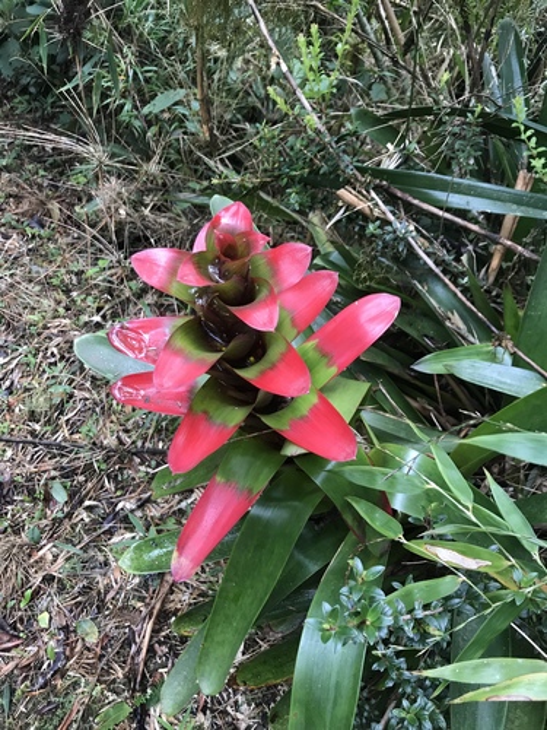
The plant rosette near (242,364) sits 29.0 in from the camera.
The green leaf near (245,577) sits 30.3 in from the camera.
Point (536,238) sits 38.6 in from the camera.
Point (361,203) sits 38.2 in from the camera.
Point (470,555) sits 25.3 in from the camera.
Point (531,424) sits 29.9 in from the camera.
